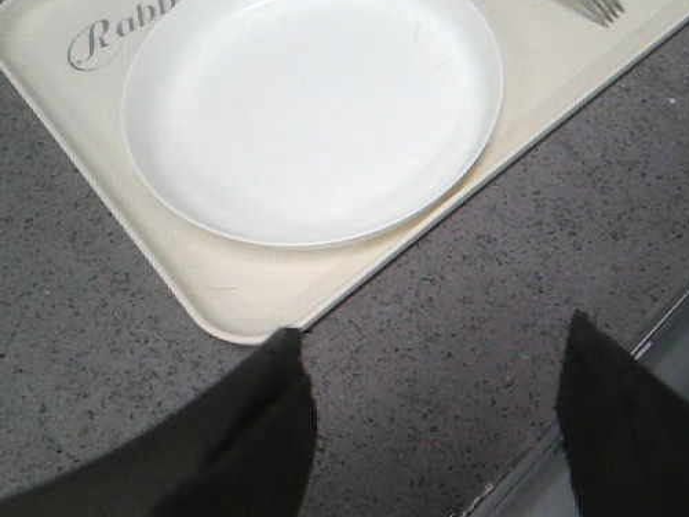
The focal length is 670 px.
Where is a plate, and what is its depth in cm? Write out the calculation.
Position in the image: (313, 97)
Endpoints: (123, 97), (500, 97)
Size in the image = 500 − 123 = 377 px
Physical size ≈ 18.4 cm
Distance from the camera = focal length × physical size / size in the image = 670 × 18.4 / 377 = 32.7 cm
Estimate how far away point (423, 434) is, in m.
0.267
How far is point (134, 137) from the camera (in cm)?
32.0
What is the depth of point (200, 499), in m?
0.072
